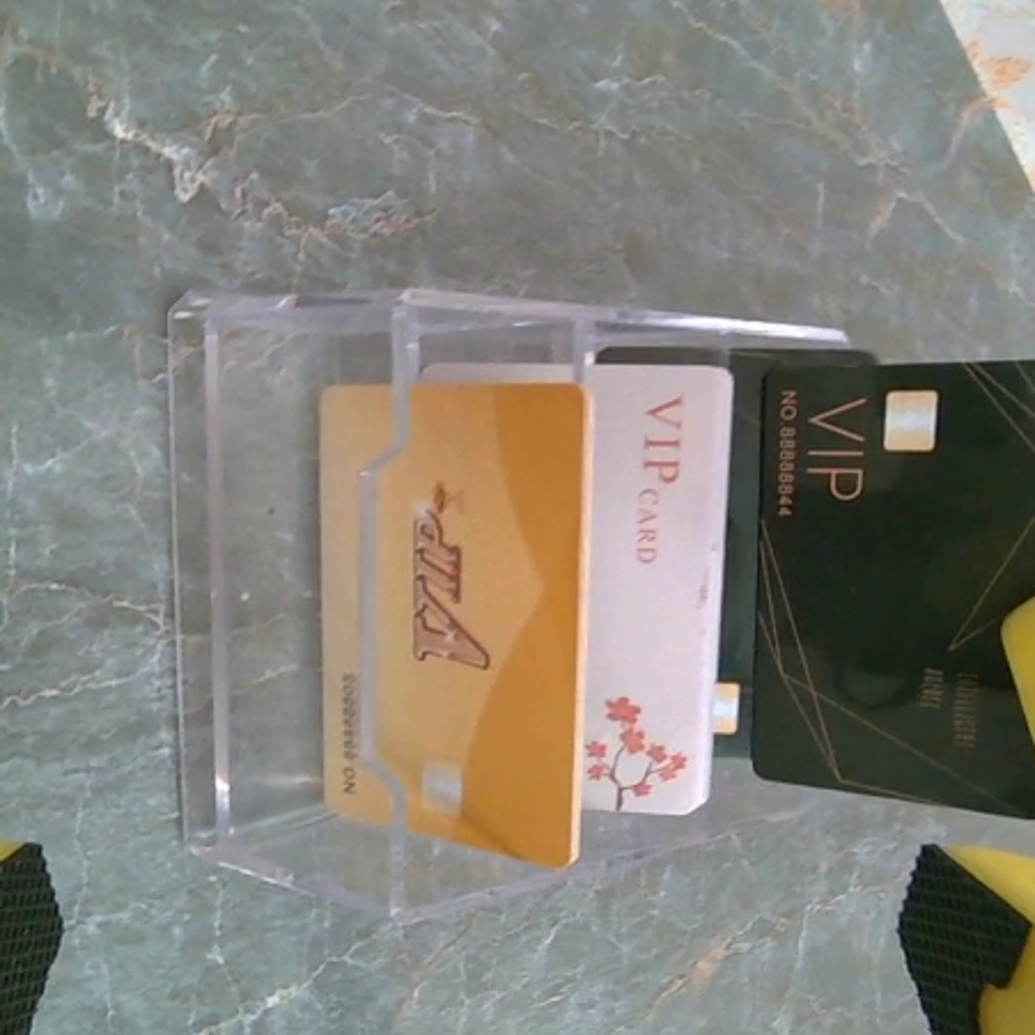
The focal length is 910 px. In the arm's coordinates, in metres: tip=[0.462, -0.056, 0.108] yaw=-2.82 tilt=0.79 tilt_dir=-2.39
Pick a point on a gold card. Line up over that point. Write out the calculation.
Gold card: pixel (480, 545)
Going straight down, the gripper lands at: (135, 694)
Error right in the image: about 0.048 m
Error up in the image: about 0.026 m
Image right, in the arm's axes = (cos(yaw), sin(yaw)) = (cos(-2.82), sin(-2.82)) = (-0.949, -0.316)
Image up, in the arm's axes = (-sin(yaw), cos(yaw)) = (0.316, -0.949)
Move = error right * image right + error up * image up = 0.048 * (-0.949, -0.316) + 0.026 * (0.316, -0.949) = (-0.037, -0.040) m
New position = tip + move = (0.462, -0.056) + (-0.037, -0.040) = (0.425, -0.096) m
Length of the move = sqrt((-0.037)^2 + (-0.040)^2) = 0.054 m
Lined up before the move (within 0.02 m)? 0.054 >= 0.02, so no
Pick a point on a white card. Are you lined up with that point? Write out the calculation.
White card: pixel (664, 418)
Going straight down, the gripper lands at: (135, 694)
Error right in the image: about 0.080 m
Error up in the image: about 0.047 m
Image right, in the arm's axes = (cos(yaw), sin(yaw)) = (cos(-2.82), sin(-2.82)) = (-0.949, -0.316)
Image up, in the arm's axes = (-sin(yaw), cos(yaw)) = (0.316, -0.949)
Move = error right * image right + error up * image up = 0.080 * (-0.949, -0.316) + 0.047 * (0.316, -0.949) = (-0.061, -0.070) m
New position = tip + move = (0.462, -0.056) + (-0.061, -0.070) = (0.401, -0.126) m
Length of the move = sqrt((-0.061)^2 + (-0.070)^2) = 0.093 m
Lined up (within 0.02 m)? 0.093 >= 0.02, so no
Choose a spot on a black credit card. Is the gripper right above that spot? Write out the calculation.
Black credit card: pixel (919, 499)
Going straight down, the gripper lands at: (135, 694)
Error right in the image: about 0.117 m
Error up in the image: about 0.032 m
Image right, in the arm's axes = (cos(yaw), sin(yaw)) = (cos(-2.82), sin(-2.82)) = (-0.949, -0.316)
Image up, in the arm's axes = (-sin(yaw), cos(yaw)) = (0.316, -0.949)
Move = error right * image right + error up * image up = 0.117 * (-0.949, -0.316) + 0.032 * (0.316, -0.949) = (-0.101, -0.067) m
New position = tip + move = (0.462, -0.056) + (-0.101, -0.067) = (0.361, -0.123) m
Length of the move = sqrt((-0.101)^2 + (-0.067)^2) = 0.121 m
Lined up (within 0.02 m)? 0.121 >= 0.02, so no
